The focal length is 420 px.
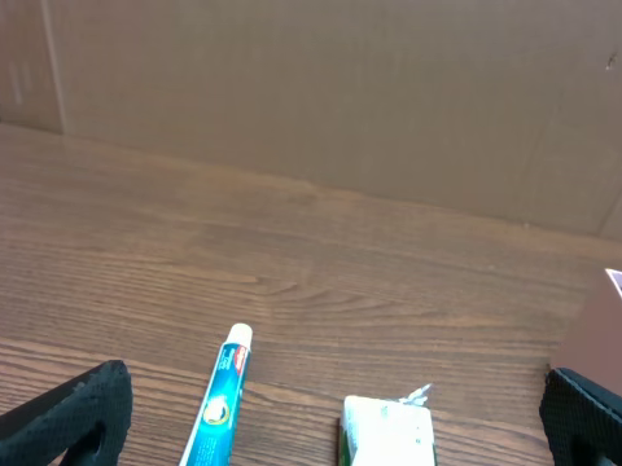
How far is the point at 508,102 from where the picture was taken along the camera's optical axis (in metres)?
0.529

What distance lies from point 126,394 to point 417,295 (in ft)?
1.169

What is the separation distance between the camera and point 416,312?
395 mm

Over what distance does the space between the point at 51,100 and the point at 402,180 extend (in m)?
0.512

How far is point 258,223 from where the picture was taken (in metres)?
0.497

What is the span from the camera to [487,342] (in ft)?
1.213

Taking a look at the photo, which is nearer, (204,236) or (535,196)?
(204,236)

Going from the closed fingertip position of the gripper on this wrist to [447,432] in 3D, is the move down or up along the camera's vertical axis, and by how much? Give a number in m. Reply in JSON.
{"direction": "down", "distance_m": 0.105}

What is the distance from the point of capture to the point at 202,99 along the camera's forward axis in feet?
1.917

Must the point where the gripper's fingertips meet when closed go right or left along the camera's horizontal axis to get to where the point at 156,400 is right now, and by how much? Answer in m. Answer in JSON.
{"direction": "left", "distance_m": 0.106}

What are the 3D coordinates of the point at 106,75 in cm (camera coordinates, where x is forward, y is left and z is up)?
(58.8, 27.6, 21.4)

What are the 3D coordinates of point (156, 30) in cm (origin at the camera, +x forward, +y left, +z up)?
(54.8, 19.6, 25.8)

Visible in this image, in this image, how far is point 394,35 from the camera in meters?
0.509

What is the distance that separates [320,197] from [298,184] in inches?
1.83

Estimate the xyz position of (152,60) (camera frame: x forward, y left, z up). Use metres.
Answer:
(0.567, 0.208, 0.228)

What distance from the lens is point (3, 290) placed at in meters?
0.347

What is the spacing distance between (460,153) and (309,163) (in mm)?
214

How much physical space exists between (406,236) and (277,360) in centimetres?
26.3

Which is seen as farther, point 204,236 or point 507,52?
point 507,52

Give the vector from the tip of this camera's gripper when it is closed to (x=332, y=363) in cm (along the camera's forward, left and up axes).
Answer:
(23.1, -1.1, -6.7)

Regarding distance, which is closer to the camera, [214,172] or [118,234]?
[118,234]

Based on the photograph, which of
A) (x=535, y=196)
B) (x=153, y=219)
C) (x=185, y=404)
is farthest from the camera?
(x=535, y=196)

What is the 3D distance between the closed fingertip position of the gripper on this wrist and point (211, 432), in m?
0.183

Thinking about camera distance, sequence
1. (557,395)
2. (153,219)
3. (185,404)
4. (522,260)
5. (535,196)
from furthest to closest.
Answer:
(535,196)
(522,260)
(153,219)
(185,404)
(557,395)

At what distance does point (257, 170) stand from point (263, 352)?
0.354 metres

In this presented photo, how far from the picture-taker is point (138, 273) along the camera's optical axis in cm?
38.7

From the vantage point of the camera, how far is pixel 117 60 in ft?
1.886
